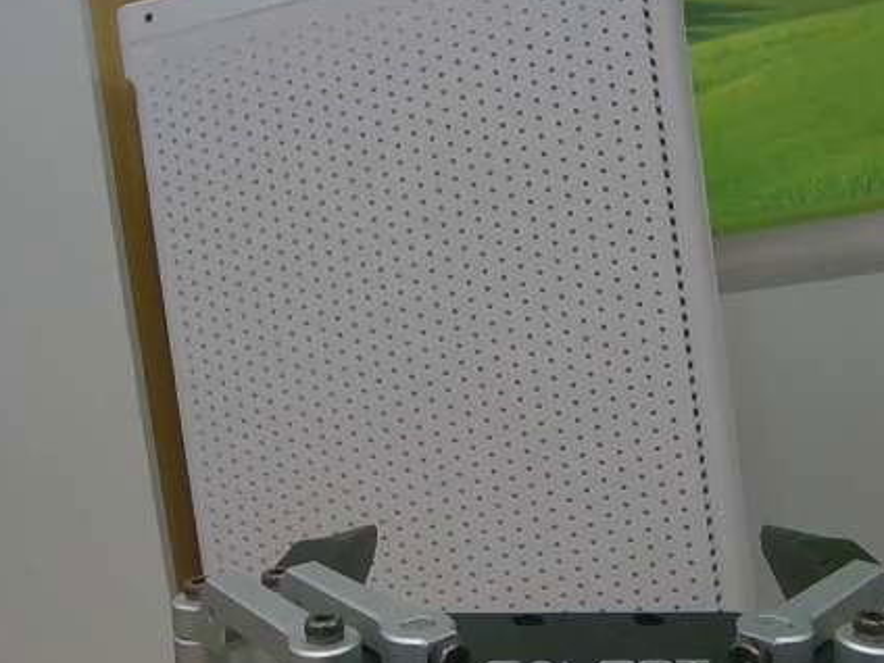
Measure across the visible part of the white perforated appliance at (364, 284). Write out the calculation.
Real span ~ 54.0 cm
Edge pixels: (168, 312), (707, 238)
Apparent span = sqrt((707 - 168)**2 + (312 - 238)**2) = 544 px
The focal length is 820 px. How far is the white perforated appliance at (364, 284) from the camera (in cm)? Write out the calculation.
Distance from the camera = focal length * real span / apparent span = 820 * 54.0 / 544 = 81.4 cm
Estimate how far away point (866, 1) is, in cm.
112.5
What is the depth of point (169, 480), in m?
0.902
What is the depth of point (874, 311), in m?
1.154
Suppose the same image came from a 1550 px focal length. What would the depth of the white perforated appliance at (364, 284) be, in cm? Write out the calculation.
Distance from the camera = focal length * real span / apparent span = 1550 * 54.0 / 544 = 153.9 cm
